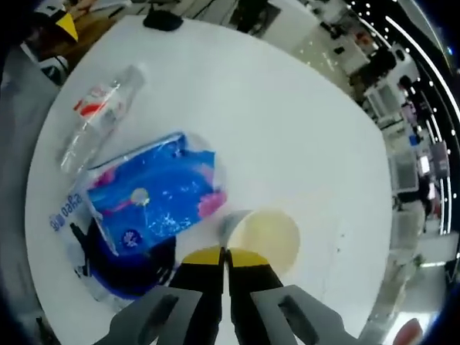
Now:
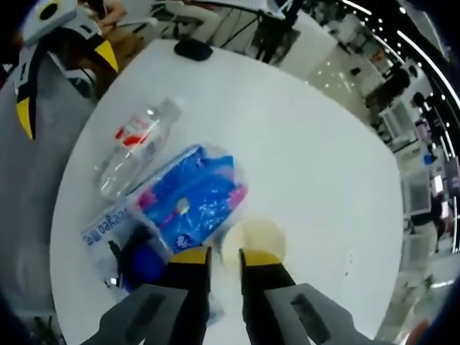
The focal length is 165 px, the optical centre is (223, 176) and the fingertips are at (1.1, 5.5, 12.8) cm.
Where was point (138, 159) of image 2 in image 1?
[97, 129]
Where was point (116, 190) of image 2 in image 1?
[77, 166]
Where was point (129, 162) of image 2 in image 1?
[86, 133]
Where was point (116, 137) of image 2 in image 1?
[75, 109]
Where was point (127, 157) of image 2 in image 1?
[85, 128]
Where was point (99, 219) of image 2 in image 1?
[63, 201]
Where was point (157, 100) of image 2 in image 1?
[120, 70]
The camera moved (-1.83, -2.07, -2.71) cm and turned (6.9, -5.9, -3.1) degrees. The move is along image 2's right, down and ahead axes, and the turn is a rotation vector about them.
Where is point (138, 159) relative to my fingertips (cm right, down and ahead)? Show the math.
In image 1: (97, 129)
Lens distortion: too large to triangulate
Depth: about 18.1 cm
Right of the camera: about -10.4 cm
Down from the camera: about -2.1 cm
Offset = (right, down, depth) - fingertips = (-10.4, -2.1, 18.1) - (1.1, 5.5, 12.8) = (-11.5, -7.6, 5.3) cm
Between the fingers? no
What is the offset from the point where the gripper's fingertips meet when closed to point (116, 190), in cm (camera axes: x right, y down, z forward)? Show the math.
In image 1: (77, 166)
Lens distortion: too large to triangulate
Depth: about 18.8 cm
Right of the camera: about -14.6 cm
Down from the camera: about 1.9 cm
Offset = (right, down, depth) - fingertips = (-14.6, 1.9, 18.8) - (1.1, 5.5, 12.8) = (-15.7, -3.6, 6.0) cm
Between the fingers? no
